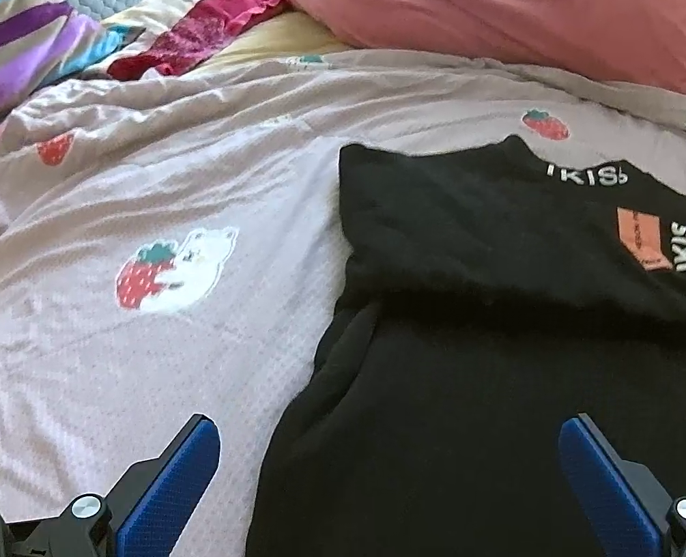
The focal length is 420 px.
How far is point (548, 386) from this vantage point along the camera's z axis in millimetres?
192

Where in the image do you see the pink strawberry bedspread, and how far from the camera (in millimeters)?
(115,212), 334 millimeters

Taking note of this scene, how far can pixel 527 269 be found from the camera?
0.23 metres

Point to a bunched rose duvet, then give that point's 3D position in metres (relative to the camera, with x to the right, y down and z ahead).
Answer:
(558, 7), at (0.279, -0.379, 0.430)

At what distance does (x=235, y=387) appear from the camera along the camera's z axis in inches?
8.12

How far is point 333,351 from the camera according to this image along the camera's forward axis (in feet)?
0.67

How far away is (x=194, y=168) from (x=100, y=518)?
35.2 cm

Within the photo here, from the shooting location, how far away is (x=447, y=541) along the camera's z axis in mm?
135

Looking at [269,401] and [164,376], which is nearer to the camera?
[269,401]

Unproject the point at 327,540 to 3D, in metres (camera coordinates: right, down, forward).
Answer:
(-0.008, 0.099, 0.137)

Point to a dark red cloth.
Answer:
(210, 28)

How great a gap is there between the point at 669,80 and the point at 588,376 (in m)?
0.54

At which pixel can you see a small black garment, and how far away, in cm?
(524, 417), 17.8 cm

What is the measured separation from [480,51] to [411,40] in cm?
10.3

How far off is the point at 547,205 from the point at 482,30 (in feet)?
1.15

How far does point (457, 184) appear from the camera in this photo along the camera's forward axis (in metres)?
0.30

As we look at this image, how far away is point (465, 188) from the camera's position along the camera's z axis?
0.30m

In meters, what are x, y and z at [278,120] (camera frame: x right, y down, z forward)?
(-0.072, -0.170, 0.429)

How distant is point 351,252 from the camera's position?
28.3 cm

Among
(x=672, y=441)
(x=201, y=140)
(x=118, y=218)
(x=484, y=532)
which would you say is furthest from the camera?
(x=201, y=140)

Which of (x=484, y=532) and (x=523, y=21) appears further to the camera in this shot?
(x=523, y=21)
